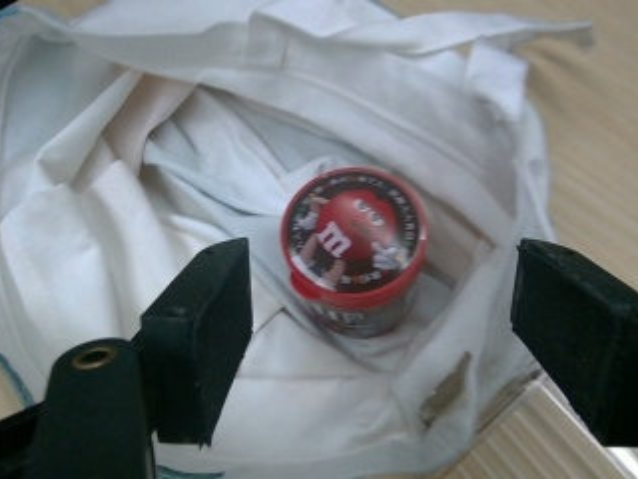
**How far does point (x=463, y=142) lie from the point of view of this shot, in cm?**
Approximately 20.3 cm

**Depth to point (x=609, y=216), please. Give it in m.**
Approximately 0.260 m

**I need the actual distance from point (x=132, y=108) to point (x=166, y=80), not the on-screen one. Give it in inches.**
Approximately 1.1 in

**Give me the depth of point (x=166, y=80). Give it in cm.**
Approximately 29.0 cm

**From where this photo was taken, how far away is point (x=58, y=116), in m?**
Approximately 0.261 m

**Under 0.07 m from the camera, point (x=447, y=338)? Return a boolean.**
False

